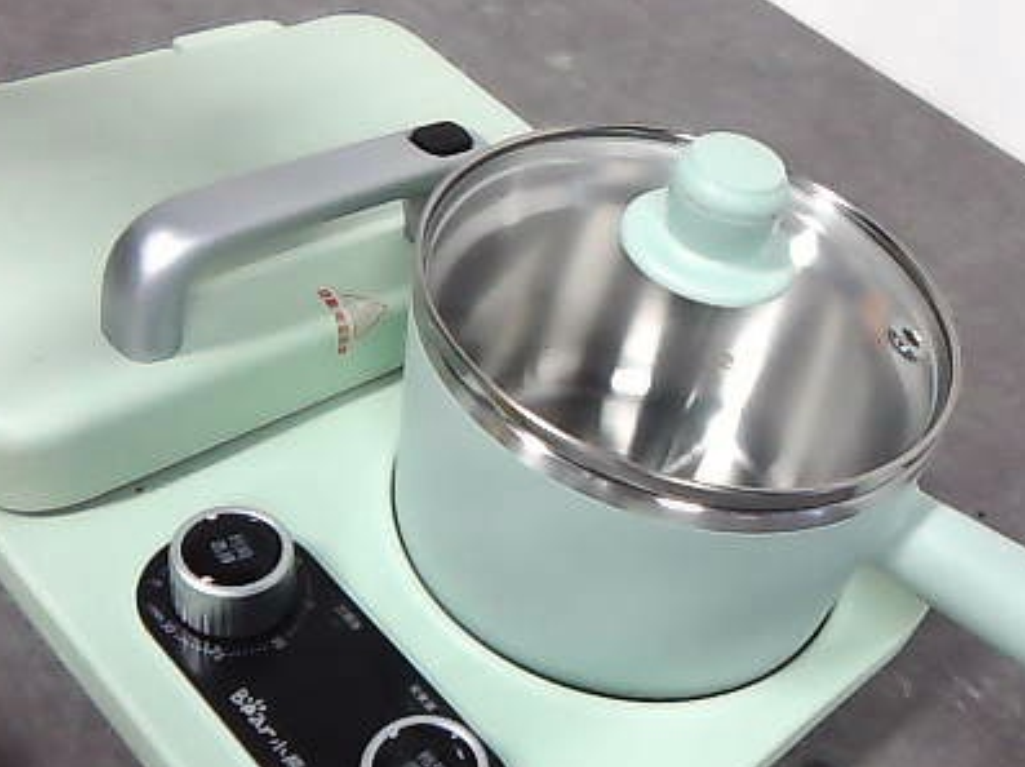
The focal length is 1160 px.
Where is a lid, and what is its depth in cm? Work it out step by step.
Position in the image: (693, 337)
Opposite edges: (428, 309), (953, 347)
Apparent span = √((953 − 428)² + (347 − 309)²) = 526 px
Actual span ≈ 14.9 cm
Distance = focal length × actual span / apparent span = 1160 × 14.9 / 526 = 32.9 cm
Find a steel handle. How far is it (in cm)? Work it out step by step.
Position in the image: (238, 220)
Opposite edges: (101, 320), (397, 131)
Apparent span = √((397 − 101)² + (320 − 131)²) = 351 px
Actual span ≈ 11.1 cm
Distance = focal length × actual span / apparent span = 1160 × 11.1 / 351 = 36.7 cm
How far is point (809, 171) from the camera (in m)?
0.68
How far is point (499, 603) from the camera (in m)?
0.33
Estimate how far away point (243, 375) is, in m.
0.36
